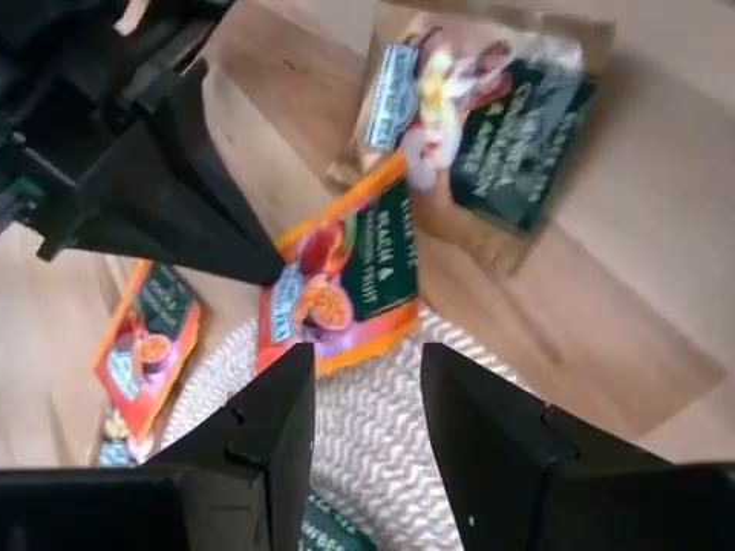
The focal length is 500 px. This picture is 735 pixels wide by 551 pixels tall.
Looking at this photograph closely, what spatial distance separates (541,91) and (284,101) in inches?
4.17

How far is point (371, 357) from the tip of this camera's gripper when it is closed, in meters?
0.049

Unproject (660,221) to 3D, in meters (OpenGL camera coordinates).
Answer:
(0.071, 0.013, -0.126)

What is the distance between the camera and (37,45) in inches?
4.96

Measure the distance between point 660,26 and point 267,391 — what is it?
13.2 cm

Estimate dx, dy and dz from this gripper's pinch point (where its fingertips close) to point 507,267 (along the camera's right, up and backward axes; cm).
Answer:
(3.8, 2.1, -3.6)

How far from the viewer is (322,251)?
178 mm

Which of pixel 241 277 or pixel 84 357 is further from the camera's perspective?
pixel 84 357

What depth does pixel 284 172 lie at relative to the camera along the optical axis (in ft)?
0.660

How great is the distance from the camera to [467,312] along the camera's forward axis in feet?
0.495

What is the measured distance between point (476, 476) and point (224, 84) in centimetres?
21.2

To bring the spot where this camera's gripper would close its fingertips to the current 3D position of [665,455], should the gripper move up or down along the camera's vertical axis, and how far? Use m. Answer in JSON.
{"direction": "down", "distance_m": 0.023}

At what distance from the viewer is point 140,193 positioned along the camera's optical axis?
14.7 cm

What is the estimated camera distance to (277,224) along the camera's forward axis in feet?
0.657

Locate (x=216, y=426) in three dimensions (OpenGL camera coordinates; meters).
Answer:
(-0.020, -0.020, -0.066)

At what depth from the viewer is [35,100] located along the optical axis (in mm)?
127

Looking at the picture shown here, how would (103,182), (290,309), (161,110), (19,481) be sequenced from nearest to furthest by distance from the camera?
(19,481), (103,182), (161,110), (290,309)

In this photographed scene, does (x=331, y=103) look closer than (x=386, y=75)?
No

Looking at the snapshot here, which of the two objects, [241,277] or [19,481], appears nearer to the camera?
[19,481]

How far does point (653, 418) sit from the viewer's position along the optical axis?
0.402ft

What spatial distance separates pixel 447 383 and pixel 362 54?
141 millimetres

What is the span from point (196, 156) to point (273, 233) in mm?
46

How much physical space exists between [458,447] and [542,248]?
7.5 centimetres

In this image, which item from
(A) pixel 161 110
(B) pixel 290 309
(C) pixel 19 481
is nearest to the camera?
(C) pixel 19 481

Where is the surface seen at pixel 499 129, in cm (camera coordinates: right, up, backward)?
(3.9, 4.3, -14.9)

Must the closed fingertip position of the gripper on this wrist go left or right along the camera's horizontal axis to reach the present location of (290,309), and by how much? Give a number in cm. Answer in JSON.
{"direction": "left", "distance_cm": 3.0}

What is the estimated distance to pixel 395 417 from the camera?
6.04 inches
